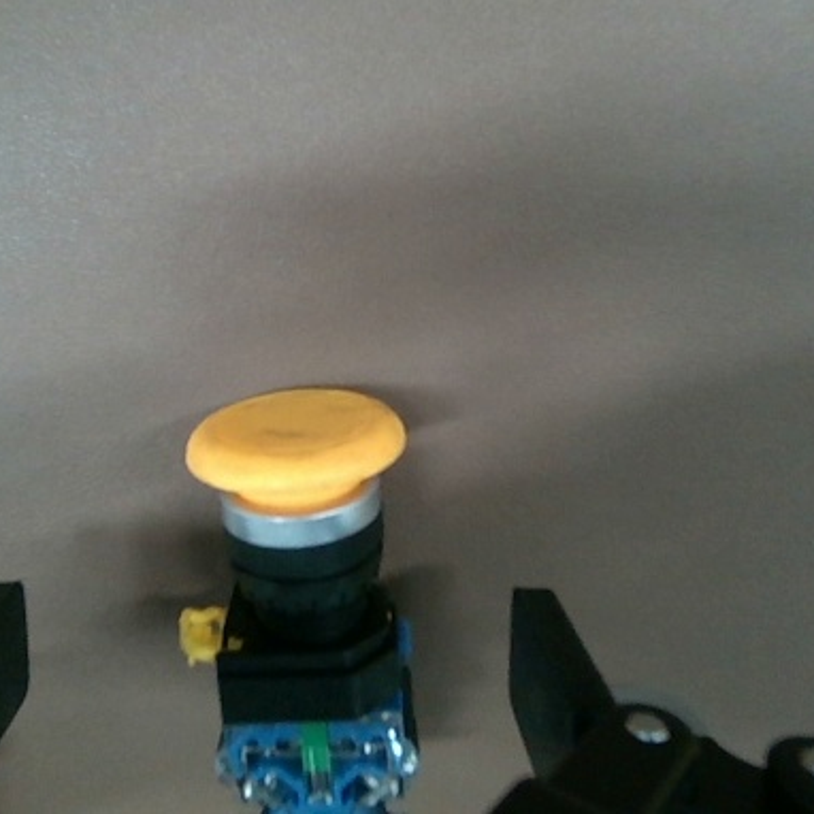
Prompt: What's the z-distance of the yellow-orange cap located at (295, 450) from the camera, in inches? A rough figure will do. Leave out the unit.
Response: 6

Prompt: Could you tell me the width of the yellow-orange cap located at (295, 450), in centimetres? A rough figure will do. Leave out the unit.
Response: 4

